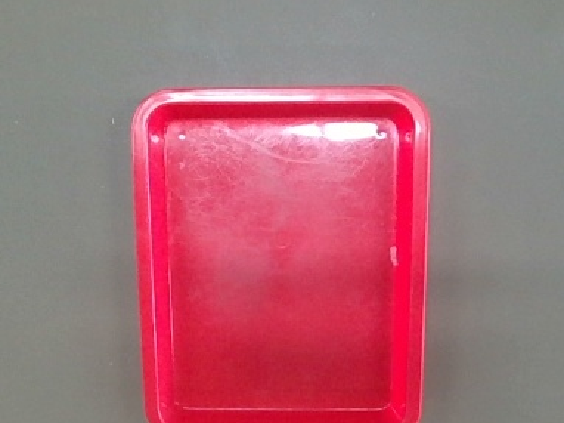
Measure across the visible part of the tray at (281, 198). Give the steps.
Real size ≈ 26.5 cm
Opposite edges: (138, 266), (424, 266)
Size in the image = 424 - 138 = 286 px
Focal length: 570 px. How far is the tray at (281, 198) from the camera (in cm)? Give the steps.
Distance from the camera = focal length · real size / size in the image = 570 · 26.5 / 286 = 52.8 cm
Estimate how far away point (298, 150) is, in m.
0.538
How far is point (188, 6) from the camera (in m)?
0.523
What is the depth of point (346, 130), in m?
0.534
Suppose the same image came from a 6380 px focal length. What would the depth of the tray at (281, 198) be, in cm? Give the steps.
Distance from the camera = focal length · real size / size in the image = 6380 · 26.5 / 286 = 591.2 cm
